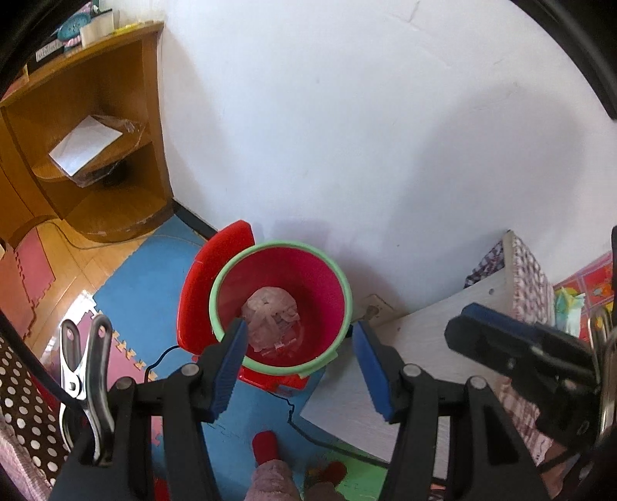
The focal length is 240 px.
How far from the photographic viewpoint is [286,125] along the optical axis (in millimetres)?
374

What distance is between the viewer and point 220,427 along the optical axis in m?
0.650

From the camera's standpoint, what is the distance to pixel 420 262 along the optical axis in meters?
0.447

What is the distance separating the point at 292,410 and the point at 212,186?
0.802 metres

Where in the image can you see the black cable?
[292,409]

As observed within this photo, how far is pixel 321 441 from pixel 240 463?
1.043 feet

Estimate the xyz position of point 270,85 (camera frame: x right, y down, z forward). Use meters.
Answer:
(-0.047, -0.305, 0.320)

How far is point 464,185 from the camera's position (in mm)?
280

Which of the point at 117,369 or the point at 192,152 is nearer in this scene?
the point at 192,152

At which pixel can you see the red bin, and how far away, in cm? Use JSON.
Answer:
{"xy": [308, 278], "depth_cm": 52.7}

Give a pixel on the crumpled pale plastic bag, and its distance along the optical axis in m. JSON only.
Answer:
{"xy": [272, 313], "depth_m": 0.589}

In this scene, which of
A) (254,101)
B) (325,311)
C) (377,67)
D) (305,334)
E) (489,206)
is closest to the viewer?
(377,67)

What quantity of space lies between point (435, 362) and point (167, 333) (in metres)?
0.828

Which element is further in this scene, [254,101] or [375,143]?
[254,101]

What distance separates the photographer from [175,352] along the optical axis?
2.373ft

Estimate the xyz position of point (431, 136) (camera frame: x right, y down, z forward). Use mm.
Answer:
(188, -179, 260)

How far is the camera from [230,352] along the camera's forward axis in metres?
0.092

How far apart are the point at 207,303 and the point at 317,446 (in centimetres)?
72.7

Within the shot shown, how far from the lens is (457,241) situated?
35.8cm

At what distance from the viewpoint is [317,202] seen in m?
0.484
